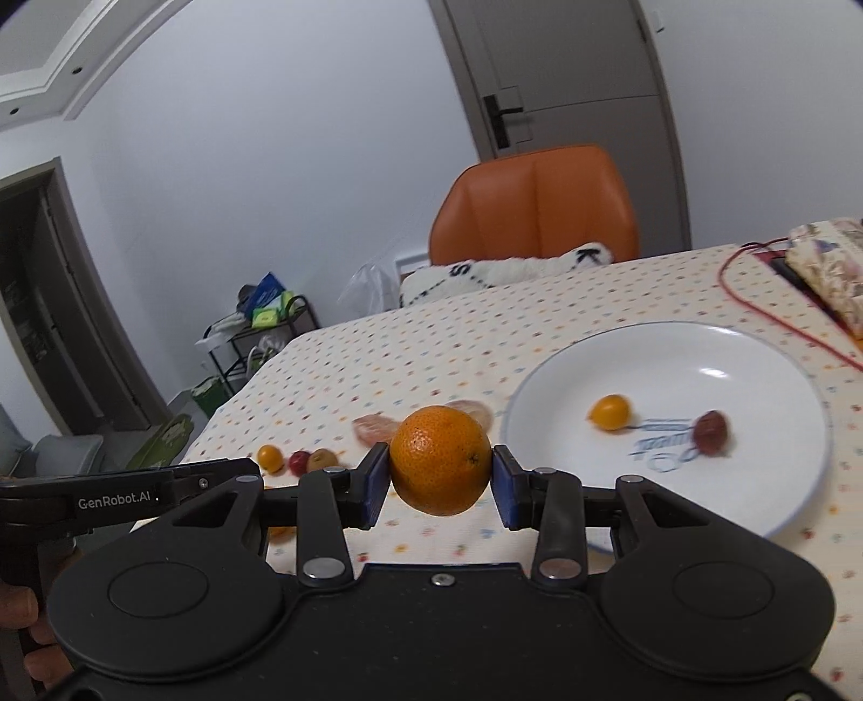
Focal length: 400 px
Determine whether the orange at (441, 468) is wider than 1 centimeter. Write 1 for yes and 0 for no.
1

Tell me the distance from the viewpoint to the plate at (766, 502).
The picture puts the plate at (766, 502) at a depth of 15.2 centimeters.

